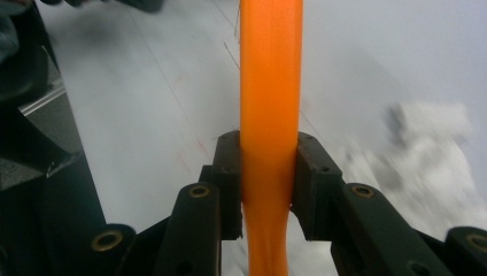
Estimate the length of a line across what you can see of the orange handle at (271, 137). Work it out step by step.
True size ≈ 2.0 cm
Opposite edges: (240, 137), (296, 138)
Apparent size = √((296 − 240)² + (138 − 137)²) = 56 px
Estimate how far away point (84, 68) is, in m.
0.29
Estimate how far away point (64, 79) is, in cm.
28.7
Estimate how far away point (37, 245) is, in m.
0.30
